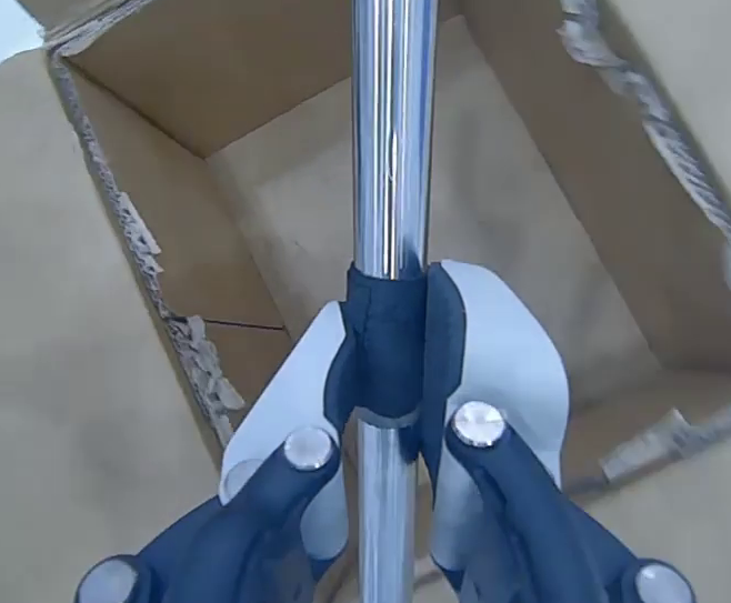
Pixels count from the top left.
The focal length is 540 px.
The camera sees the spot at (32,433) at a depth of 24.8 centimetres.
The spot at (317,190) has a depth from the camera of 40.0 centimetres.
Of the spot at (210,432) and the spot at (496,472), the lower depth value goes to the spot at (496,472).
